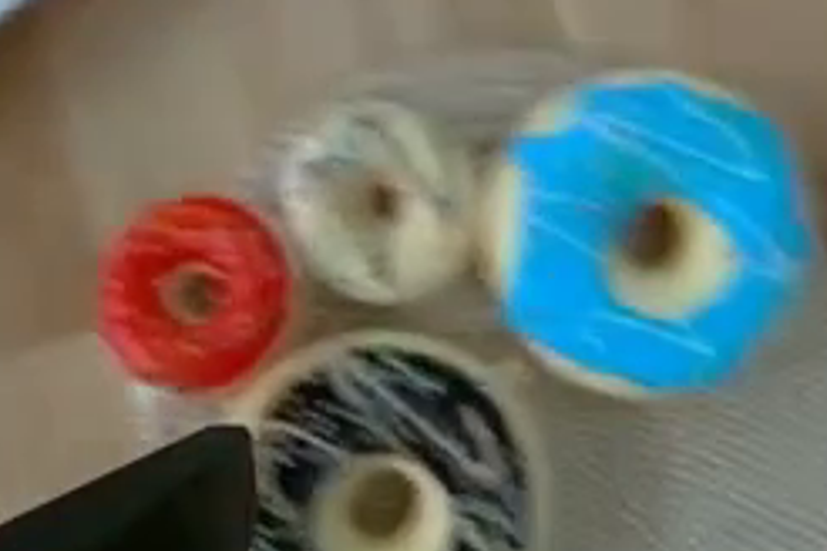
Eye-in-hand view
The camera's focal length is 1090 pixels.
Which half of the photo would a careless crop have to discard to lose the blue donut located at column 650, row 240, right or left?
right

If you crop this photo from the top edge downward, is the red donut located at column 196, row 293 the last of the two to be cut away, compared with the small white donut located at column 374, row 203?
yes

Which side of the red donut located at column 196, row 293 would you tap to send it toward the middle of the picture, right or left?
left

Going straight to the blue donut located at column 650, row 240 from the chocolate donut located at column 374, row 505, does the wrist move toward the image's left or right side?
right

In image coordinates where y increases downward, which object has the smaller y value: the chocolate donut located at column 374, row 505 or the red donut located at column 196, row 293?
the red donut

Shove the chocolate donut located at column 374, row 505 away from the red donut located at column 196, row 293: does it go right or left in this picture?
right

